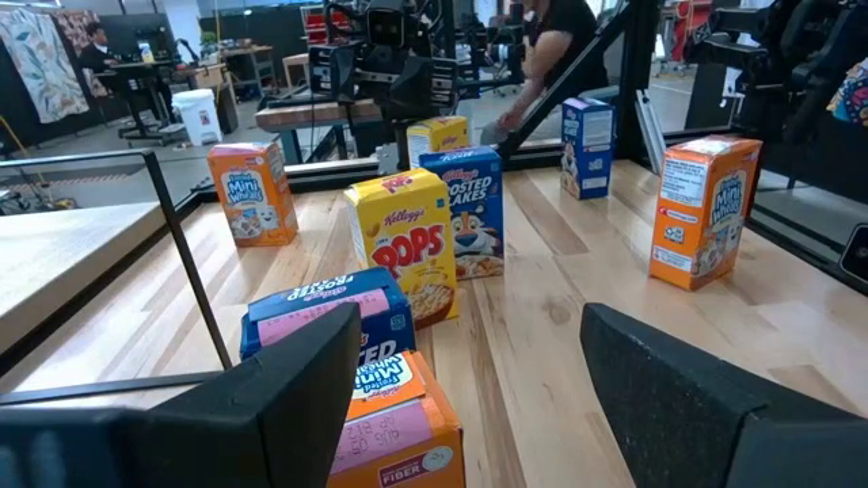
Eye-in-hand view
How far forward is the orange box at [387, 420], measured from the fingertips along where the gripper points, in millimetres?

Still 31 mm.

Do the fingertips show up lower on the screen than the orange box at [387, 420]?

No.

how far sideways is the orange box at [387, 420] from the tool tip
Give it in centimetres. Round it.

It's 3 cm to the left.

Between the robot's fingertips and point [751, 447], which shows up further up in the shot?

In the shot, the robot's fingertips appear further up.

